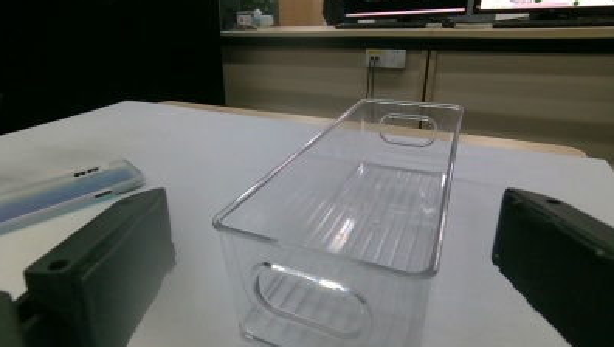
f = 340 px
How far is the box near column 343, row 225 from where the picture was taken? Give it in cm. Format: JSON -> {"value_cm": 27.9}
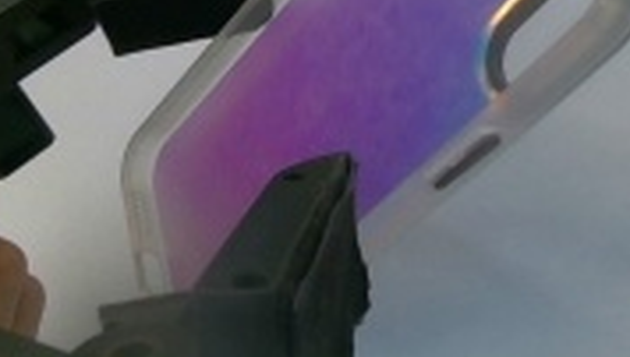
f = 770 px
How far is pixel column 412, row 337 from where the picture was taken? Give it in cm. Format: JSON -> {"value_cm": 22.4}
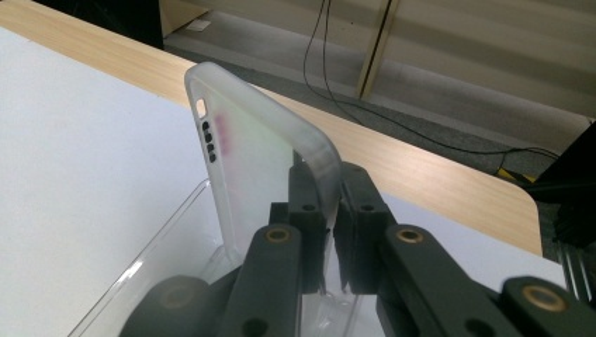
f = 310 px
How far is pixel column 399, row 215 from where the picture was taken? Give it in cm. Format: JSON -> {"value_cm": 25.5}
